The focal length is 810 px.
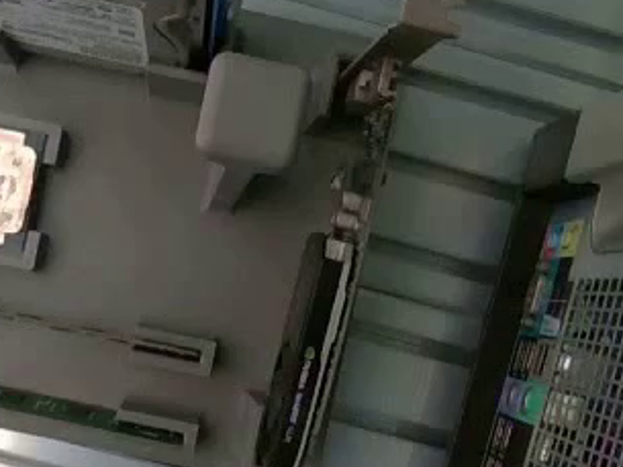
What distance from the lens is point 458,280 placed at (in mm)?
384

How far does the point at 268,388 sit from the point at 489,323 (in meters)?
0.102

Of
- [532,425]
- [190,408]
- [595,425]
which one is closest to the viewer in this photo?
[595,425]

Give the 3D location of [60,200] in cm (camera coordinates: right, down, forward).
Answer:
(-11.2, -1.5, 35.0)

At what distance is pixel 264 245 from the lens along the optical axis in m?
0.363

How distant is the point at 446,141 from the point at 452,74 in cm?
3.1

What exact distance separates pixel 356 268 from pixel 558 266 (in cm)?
10.3

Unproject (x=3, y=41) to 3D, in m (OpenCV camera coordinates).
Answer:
(-0.126, -0.079, 0.322)

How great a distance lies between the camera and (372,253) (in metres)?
0.380

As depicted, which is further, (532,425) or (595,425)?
(532,425)

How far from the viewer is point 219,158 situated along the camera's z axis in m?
0.232

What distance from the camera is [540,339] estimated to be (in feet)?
1.131

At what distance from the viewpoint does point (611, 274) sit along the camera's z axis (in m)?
0.308

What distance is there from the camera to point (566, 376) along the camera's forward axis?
31.6 centimetres

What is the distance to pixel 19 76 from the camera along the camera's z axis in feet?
1.153

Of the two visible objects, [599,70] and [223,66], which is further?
[599,70]

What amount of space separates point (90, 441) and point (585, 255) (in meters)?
0.221

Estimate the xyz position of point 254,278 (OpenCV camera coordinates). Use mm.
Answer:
(-26, 20, 361)

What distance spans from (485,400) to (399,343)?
0.045m

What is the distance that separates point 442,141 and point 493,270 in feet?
0.209

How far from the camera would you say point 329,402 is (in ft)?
1.184

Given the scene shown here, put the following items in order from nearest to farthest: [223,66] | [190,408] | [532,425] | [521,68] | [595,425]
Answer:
[223,66] → [595,425] → [532,425] → [190,408] → [521,68]
